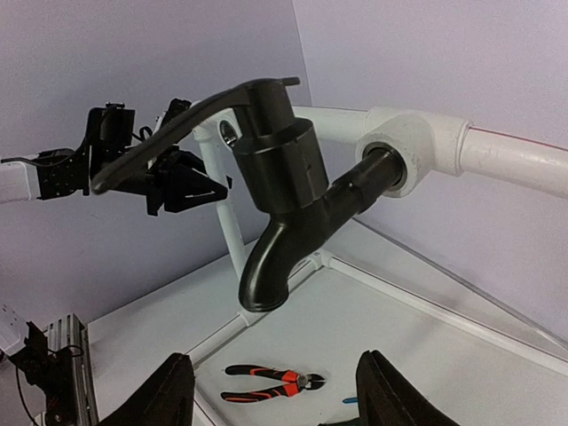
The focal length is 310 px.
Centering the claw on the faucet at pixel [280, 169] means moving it 0.2 centimeters to the right and 5.5 centimeters up.
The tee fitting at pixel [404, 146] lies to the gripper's right.
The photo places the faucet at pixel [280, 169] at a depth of 10.6 centimeters.
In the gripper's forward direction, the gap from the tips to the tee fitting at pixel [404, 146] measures 8.2 centimeters.
